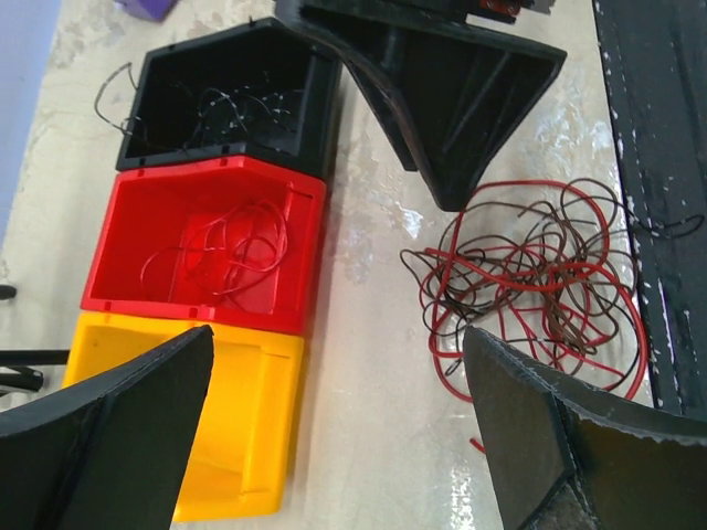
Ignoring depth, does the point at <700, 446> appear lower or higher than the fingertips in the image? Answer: In the image, the point at <700, 446> appears lower than the fingertips.
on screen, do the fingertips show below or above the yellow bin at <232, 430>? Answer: The fingertips appear above the yellow bin at <232, 430> in the photo.
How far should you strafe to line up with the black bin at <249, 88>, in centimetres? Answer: 9.7 centimetres to the left to line up with the black bin at <249, 88>.
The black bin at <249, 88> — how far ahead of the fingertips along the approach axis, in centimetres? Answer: It's 32.4 centimetres.
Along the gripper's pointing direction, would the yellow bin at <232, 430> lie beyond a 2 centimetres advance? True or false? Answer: True
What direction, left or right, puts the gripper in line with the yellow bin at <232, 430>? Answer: Left, that's it.
